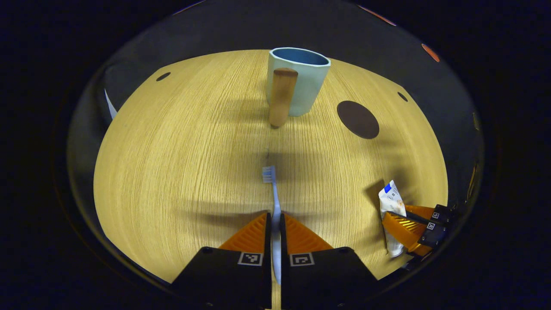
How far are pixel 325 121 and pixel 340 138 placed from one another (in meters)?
0.044

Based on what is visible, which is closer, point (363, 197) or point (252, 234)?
point (252, 234)

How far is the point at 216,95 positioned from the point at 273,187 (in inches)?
9.66

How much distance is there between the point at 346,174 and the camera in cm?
19.2

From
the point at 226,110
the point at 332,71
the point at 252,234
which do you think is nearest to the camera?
the point at 252,234

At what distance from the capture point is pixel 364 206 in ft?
0.566

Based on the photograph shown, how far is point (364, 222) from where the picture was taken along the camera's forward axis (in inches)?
6.40

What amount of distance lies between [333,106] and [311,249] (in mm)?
277

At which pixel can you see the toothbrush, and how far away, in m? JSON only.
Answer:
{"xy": [277, 213], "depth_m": 0.154}

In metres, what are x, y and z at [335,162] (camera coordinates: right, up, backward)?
(0.093, -0.007, -0.197)

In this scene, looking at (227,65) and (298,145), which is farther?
(227,65)

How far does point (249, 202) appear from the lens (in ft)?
0.558

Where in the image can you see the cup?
[301, 79]

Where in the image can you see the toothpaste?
(391, 199)

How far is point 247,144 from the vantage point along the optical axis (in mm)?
203

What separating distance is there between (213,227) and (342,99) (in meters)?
0.370

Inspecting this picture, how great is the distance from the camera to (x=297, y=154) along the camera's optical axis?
0.657 feet

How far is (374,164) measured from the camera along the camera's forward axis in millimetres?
202

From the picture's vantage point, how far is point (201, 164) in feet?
0.611

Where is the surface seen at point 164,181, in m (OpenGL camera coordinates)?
(-0.181, -0.043, -0.170)
